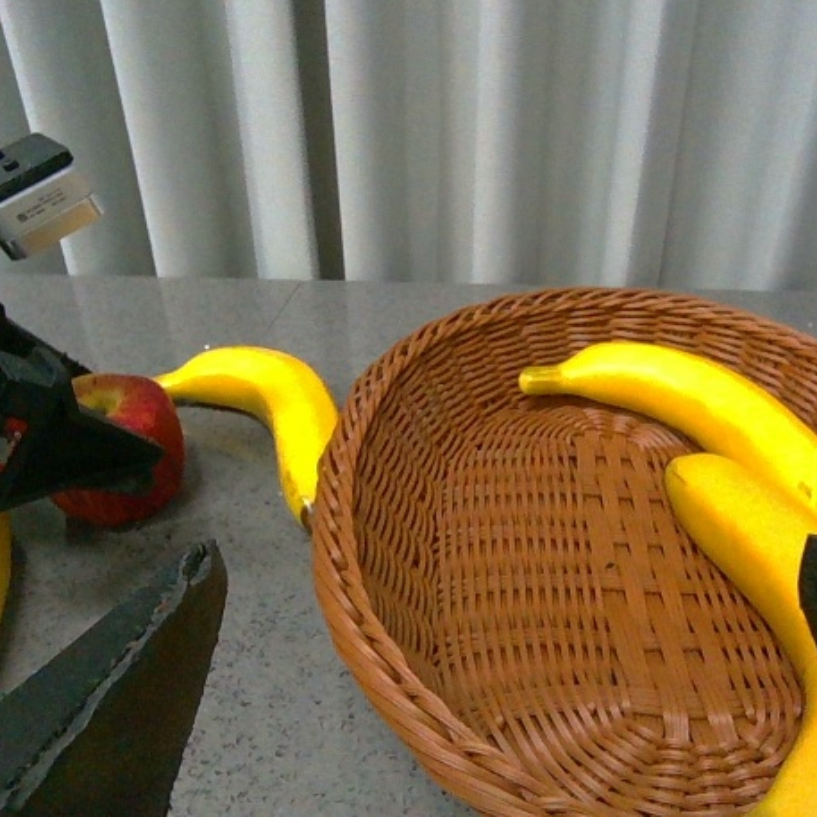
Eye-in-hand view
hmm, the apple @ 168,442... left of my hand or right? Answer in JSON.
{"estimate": "left"}
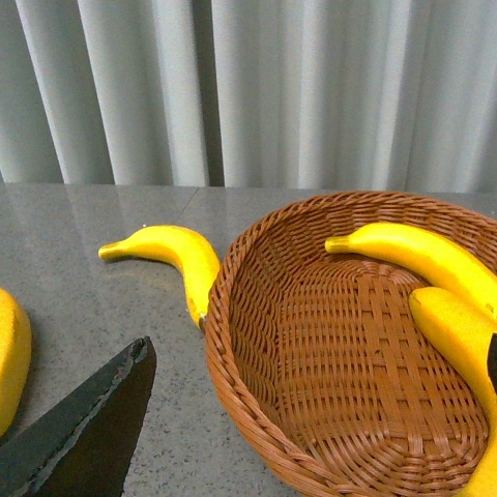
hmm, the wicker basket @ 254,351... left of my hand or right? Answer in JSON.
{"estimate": "left"}
